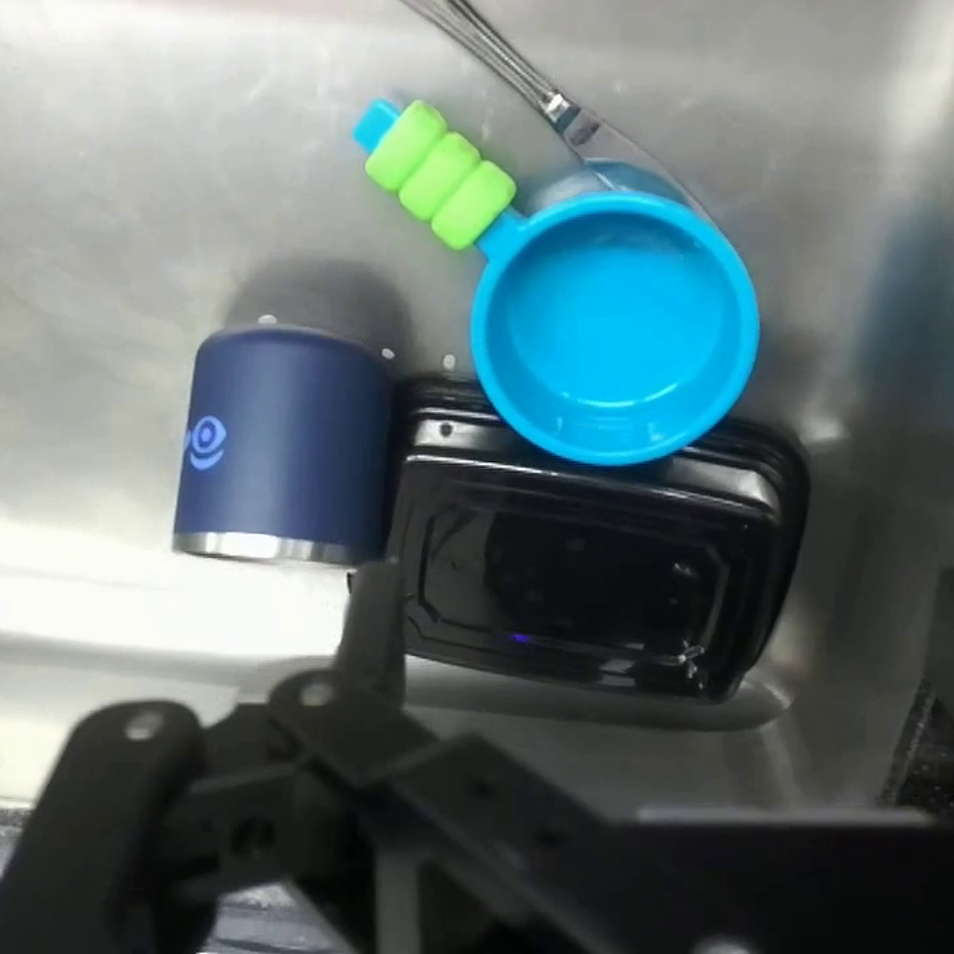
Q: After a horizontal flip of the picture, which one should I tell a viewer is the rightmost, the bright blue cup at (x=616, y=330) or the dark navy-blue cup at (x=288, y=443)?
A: the dark navy-blue cup
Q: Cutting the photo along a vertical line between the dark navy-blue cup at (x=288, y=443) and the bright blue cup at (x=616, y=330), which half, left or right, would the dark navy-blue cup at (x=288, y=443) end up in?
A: left
